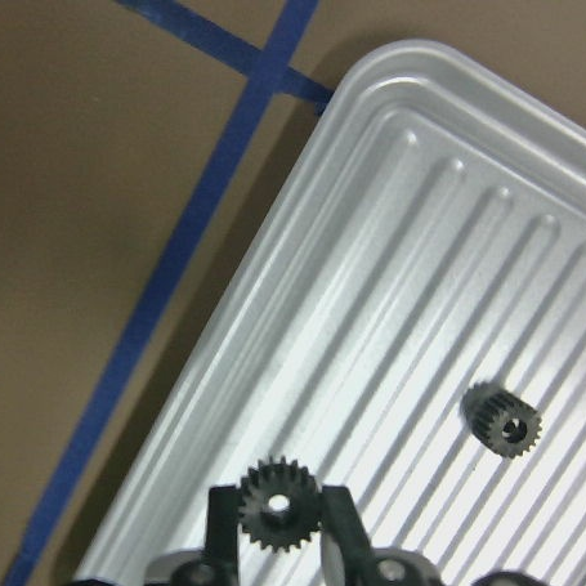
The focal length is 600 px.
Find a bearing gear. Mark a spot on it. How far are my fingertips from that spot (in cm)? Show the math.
Where the fingertips would meet: pixel (278, 524), depth: about 16.0 cm
Bearing gear: pixel (278, 511), depth: about 14.9 cm
Forward = object depth - fingertip depth = 14.9 - 16.0 = -1.1 cm
Right of the fingertips: about -0.1 cm
Down from the fingertips: about -0.7 cm
Straight-line distance = sqrt(forward^2 + right^2 + down^2) = sqrt((-1.1)^2 + (-0.1)^2 + (-0.7)^2) = 1.3 cm
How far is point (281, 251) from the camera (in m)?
0.212
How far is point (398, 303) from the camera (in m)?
0.217
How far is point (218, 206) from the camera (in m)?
0.212
